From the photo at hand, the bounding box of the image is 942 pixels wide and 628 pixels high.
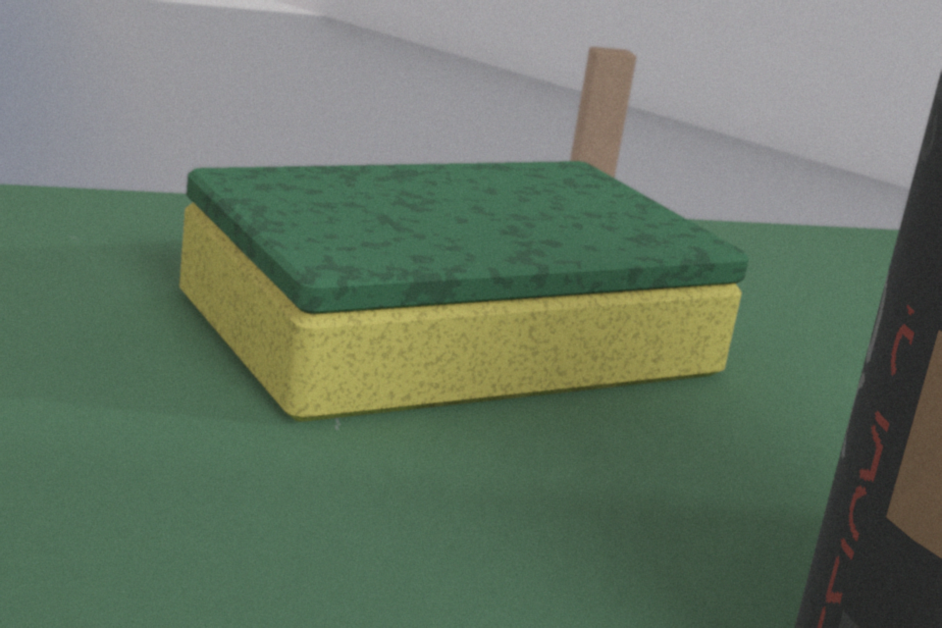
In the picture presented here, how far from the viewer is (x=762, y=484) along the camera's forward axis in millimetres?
244

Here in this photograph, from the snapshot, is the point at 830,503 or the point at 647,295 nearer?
the point at 830,503

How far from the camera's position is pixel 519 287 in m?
0.250

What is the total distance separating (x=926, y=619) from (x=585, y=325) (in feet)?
0.368

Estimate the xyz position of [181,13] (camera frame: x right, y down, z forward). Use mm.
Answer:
(-875, -908, 4363)

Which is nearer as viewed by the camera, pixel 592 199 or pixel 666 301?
pixel 666 301

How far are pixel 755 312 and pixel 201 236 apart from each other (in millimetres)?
125

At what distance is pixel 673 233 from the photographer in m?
0.280

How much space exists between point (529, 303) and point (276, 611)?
0.084 m

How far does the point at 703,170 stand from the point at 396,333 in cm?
334.0

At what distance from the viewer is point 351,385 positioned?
241 millimetres

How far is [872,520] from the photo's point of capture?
164 mm

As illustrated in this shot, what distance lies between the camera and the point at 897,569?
160mm

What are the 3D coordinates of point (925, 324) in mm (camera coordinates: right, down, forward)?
(49, 1, 155)

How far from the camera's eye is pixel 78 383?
0.243 meters

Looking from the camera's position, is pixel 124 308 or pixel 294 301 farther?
pixel 124 308

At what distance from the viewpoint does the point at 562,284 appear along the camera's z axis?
0.834ft

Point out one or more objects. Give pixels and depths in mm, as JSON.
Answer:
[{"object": "sponge", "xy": [451, 283], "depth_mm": 243}]
